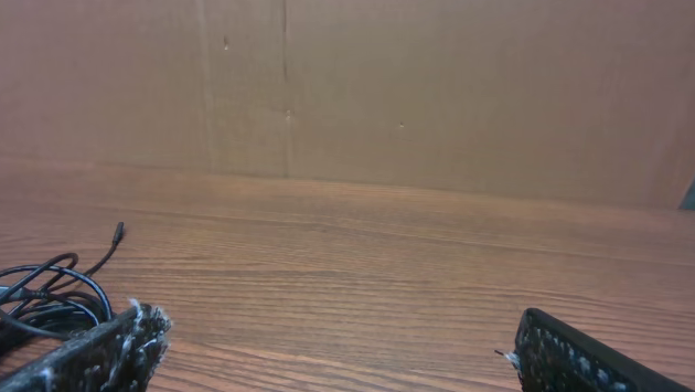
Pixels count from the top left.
### Which one is deeper in the image, the spot at pixel (162,290) or the spot at pixel (535,54)? Answer in JSON.
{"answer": "spot at pixel (535,54)"}

### What is the true 3D distance from the spot at pixel (278,251) to the spot at pixel (357,267) in centimeters? Answer in JSON.
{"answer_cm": 10.2}

### Quick one: the spot at pixel (357,267) or the spot at pixel (169,346), which is farther out from the camera? Answer in JSON.
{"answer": "spot at pixel (357,267)"}

